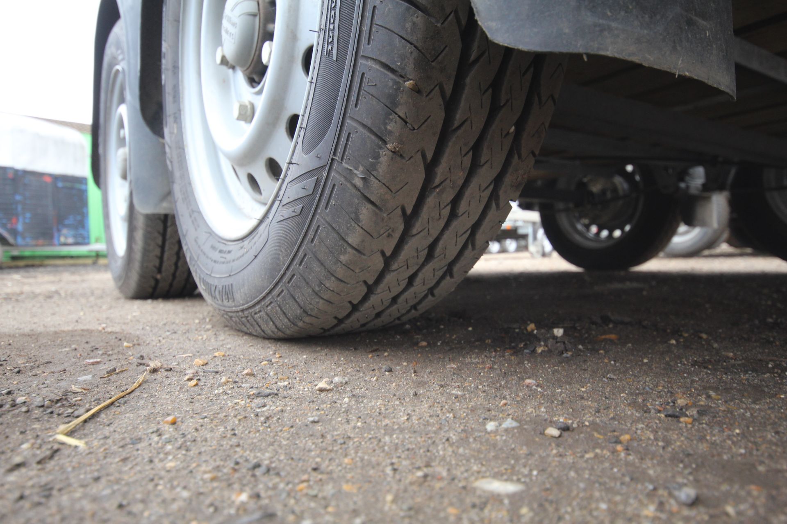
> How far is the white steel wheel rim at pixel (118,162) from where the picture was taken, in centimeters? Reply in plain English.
The white steel wheel rim at pixel (118,162) appears at a camera distance of 102 cm.
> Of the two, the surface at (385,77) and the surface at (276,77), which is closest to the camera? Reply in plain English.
Between the surface at (385,77) and the surface at (276,77), the one more in the foreground is the surface at (385,77).
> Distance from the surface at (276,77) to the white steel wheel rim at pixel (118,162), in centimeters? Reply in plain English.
The segment joining the white steel wheel rim at pixel (118,162) and the surface at (276,77) has a length of 55 cm.
